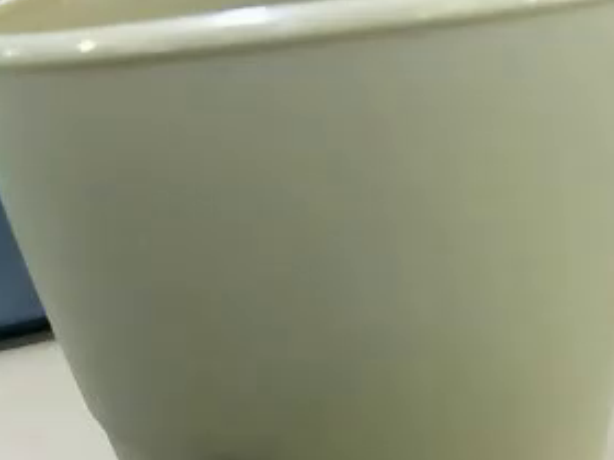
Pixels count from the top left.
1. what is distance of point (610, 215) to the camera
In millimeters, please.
Close to 67 mm.
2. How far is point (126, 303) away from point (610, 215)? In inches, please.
Approximately 1.7 in.
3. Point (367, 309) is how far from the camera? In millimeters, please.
62 mm or so.
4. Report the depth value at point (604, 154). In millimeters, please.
Roughly 62 mm from the viewpoint.
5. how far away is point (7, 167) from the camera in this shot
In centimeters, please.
I'd estimate 6.7 cm.
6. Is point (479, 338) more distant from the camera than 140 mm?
no
